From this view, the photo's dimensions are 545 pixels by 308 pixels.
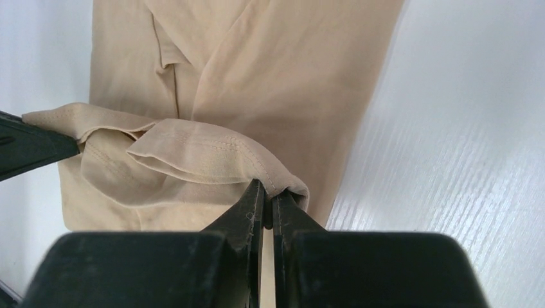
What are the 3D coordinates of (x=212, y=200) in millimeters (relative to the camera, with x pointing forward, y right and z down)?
(176, -39, 29)

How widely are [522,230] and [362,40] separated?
14.2 cm

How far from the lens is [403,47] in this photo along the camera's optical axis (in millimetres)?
163

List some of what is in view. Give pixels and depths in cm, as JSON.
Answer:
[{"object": "tan-beige t-shirt", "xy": [289, 58], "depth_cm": 18.6}]

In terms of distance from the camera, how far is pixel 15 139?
18.9 centimetres

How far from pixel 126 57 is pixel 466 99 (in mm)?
259

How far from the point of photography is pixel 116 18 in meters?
0.245

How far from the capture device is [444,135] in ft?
0.532

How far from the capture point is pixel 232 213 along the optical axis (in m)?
0.095

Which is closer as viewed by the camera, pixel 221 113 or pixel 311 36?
pixel 311 36

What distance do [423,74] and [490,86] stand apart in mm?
34

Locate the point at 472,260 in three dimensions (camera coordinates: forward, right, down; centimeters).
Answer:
(16.6, 12.0, 6.4)

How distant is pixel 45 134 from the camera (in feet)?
0.657

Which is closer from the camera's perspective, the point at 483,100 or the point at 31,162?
the point at 483,100

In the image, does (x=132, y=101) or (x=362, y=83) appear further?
(x=132, y=101)

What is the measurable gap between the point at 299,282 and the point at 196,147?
141mm

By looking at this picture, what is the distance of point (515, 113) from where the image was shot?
0.148 metres

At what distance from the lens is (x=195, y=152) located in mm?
163
